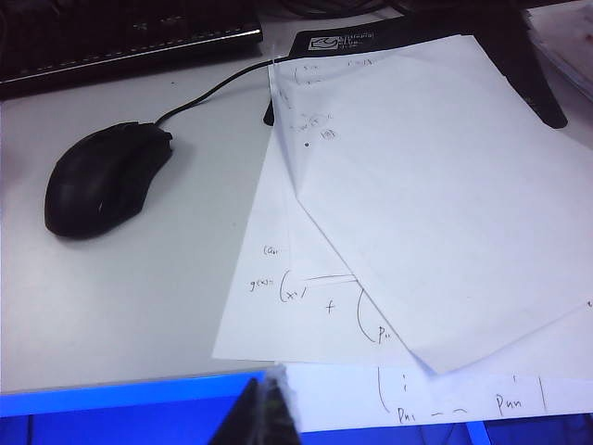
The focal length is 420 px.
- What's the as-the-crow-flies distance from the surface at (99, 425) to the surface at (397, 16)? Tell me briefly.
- Best guess: 52.8cm.
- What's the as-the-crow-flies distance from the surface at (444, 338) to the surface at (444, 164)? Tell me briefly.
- Best guess: 14.5cm.
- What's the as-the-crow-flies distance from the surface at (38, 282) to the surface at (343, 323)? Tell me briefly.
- Best guess: 18.9cm.
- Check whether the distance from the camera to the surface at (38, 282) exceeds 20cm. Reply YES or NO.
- YES
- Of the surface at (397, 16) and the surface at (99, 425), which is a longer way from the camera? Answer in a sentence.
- The surface at (397, 16) is further.
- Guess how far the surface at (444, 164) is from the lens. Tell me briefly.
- Depth: 31.2cm.
